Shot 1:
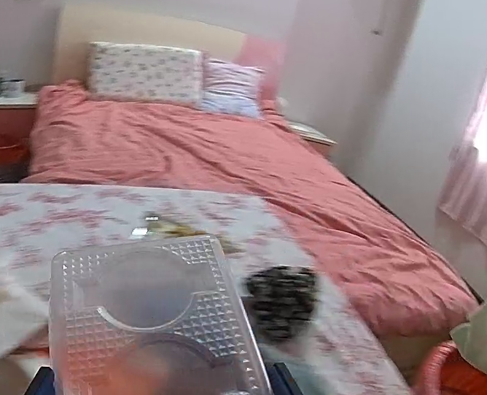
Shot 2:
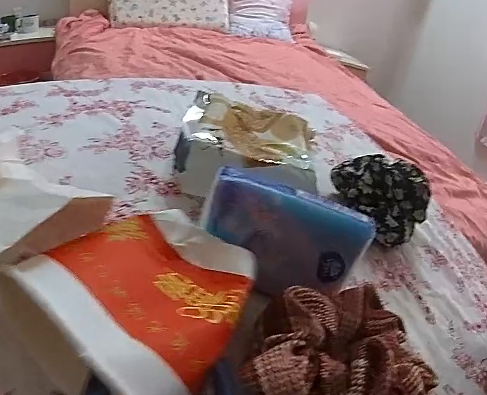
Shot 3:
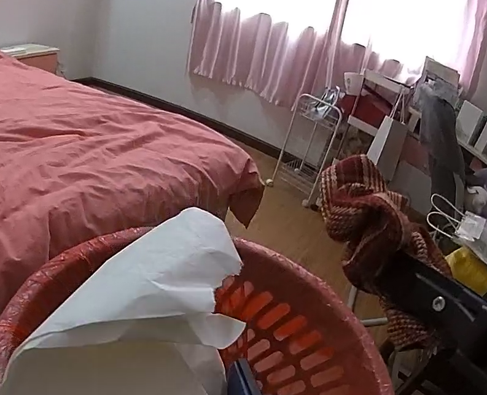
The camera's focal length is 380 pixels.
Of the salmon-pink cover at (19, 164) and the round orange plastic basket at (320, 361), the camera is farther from the salmon-pink cover.
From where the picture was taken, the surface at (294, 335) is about 0.32 m away.
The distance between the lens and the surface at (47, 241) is 0.62 m.
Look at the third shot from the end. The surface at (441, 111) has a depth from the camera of 2.68 m.
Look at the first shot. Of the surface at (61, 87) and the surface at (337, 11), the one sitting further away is the surface at (337, 11).
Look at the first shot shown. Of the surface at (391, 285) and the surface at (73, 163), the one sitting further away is the surface at (73, 163).
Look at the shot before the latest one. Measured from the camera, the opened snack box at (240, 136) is 0.24 m away.
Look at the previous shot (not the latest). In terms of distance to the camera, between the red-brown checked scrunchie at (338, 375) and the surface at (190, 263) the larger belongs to the surface at (190, 263).
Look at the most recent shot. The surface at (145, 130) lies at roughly 1.10 m from the camera.
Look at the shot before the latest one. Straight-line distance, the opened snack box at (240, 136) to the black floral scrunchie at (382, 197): 0.10 m.
